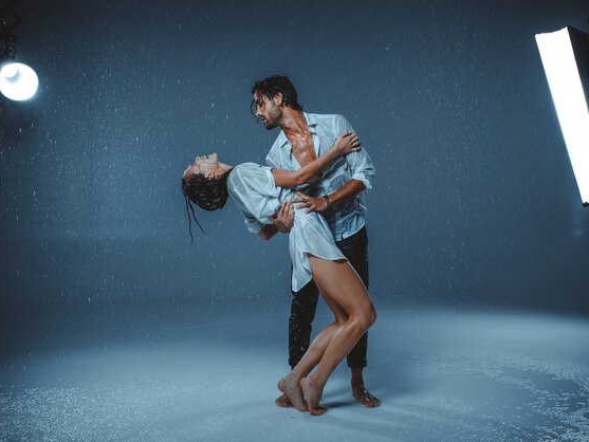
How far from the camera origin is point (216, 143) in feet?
18.6

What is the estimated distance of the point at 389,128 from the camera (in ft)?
18.9

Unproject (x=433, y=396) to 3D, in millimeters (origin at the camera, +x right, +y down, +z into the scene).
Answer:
(600, 758, 2676)

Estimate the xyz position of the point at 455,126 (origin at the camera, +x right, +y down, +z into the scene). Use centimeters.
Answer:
(149, -88, 574)

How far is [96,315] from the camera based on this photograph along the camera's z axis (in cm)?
458

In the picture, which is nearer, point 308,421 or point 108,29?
point 308,421

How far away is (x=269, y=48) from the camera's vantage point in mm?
5691

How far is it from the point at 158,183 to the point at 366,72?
219 cm

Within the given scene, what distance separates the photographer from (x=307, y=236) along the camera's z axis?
94.3 inches

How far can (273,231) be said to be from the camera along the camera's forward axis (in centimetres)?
266

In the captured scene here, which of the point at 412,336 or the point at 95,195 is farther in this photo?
the point at 95,195

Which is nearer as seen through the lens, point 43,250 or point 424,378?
point 424,378

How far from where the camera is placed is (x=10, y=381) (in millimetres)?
2979

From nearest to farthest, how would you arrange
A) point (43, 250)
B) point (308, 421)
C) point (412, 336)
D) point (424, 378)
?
point (308, 421) → point (424, 378) → point (412, 336) → point (43, 250)

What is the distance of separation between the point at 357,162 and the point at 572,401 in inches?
53.1

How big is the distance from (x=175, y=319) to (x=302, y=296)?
2.08 metres

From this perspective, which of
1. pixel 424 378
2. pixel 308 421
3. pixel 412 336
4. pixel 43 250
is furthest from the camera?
pixel 43 250

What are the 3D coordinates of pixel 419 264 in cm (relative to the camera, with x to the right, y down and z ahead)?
(116, 41, 572)

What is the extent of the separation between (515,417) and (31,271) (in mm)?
4307

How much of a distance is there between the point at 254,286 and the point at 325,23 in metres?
2.50

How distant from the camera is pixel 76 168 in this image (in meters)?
5.58

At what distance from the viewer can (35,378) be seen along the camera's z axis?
304 centimetres

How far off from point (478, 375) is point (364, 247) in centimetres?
92
